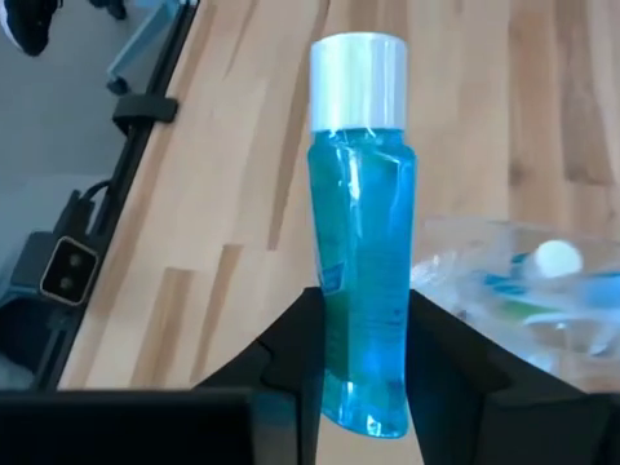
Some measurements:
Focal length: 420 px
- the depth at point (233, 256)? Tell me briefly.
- Close to 33 cm.
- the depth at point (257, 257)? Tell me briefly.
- Close to 33 cm.
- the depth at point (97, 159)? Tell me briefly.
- Close to 140 cm.
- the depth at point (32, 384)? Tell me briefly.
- Close to 31 cm.
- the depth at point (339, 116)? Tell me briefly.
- Close to 9 cm.
